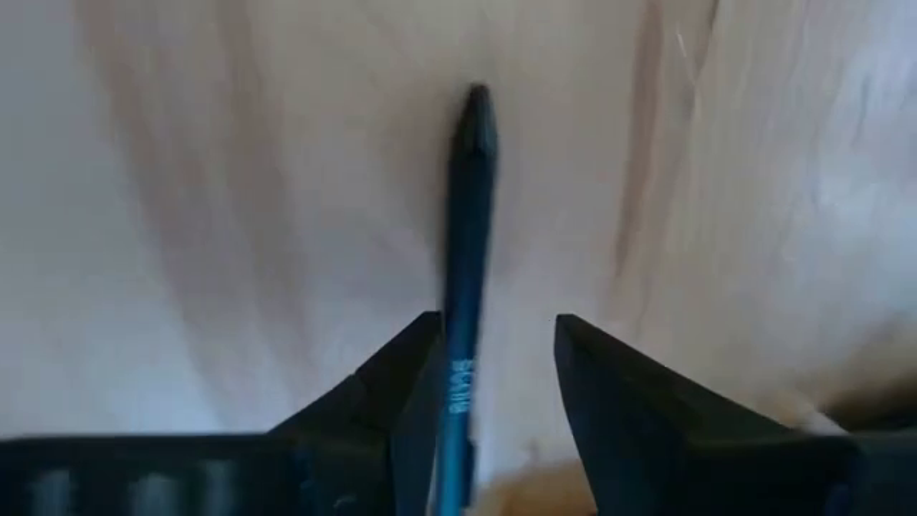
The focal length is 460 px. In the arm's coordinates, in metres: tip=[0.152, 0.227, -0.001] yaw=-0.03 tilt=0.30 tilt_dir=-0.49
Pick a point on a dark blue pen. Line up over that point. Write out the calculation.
Dark blue pen: at (469, 215)
Going straight down, the gripper lands at: (477, 292)
Gap right in the image ~ -0.005 m
Gap up in the image ~ 0.026 m
Image right, in the arm's axes = (cos(yaw), sin(yaw)) = (cos(-0.03), sin(-0.03)) = (1.000, -0.030)
Image up, in the arm's axes = (-sin(yaw), cos(yaw)) = (0.030, 1.000)
Move = gap right * image right + gap up * image up = -0.005 * (1.000, -0.030) + 0.026 * (0.030, 1.000) = (-0.004, 0.026) m
Target = tip + move = (0.152, 0.227) + (-0.004, 0.026) = (0.148, 0.253) m
Length of the move = sqrt((-0.004)**2 + 0.026**2) = 0.026 m
Lined up before moving (within 0.02 m)? 0.026 >= 0.02, so no
